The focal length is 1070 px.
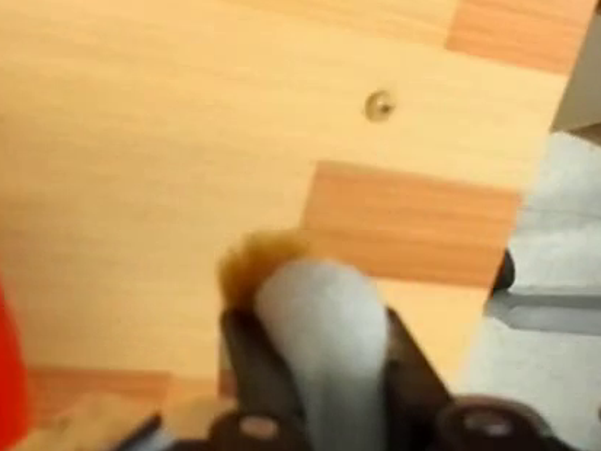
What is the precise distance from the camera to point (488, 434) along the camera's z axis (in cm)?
13.0

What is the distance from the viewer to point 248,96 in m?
0.243

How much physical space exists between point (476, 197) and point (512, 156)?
0.045 feet

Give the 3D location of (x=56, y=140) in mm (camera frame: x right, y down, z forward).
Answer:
(-52, -18, 225)

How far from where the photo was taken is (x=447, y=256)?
0.951 feet

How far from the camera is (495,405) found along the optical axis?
0.136 meters

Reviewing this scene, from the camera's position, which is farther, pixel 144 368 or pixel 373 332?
pixel 144 368

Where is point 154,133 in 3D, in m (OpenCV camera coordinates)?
(-0.032, -0.021, 0.236)

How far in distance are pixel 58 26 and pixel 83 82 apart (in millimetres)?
13

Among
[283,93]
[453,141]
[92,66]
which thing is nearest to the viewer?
[92,66]

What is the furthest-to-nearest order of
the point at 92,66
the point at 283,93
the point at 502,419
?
1. the point at 283,93
2. the point at 92,66
3. the point at 502,419

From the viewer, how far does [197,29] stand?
232 mm

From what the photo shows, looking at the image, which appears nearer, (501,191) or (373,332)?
(373,332)

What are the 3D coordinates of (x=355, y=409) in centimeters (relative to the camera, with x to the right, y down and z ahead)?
(0.7, 2.6, 15.2)

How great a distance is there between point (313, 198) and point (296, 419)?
0.136m

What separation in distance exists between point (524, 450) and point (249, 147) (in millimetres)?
134

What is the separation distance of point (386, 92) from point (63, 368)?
10.1cm

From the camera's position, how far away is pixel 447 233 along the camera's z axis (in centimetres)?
28.7

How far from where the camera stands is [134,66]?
0.228 metres

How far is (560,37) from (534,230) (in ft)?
2.715

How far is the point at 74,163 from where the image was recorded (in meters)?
0.229

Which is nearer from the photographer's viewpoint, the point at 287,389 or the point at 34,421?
the point at 287,389

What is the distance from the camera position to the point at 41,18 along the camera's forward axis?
8.43 inches
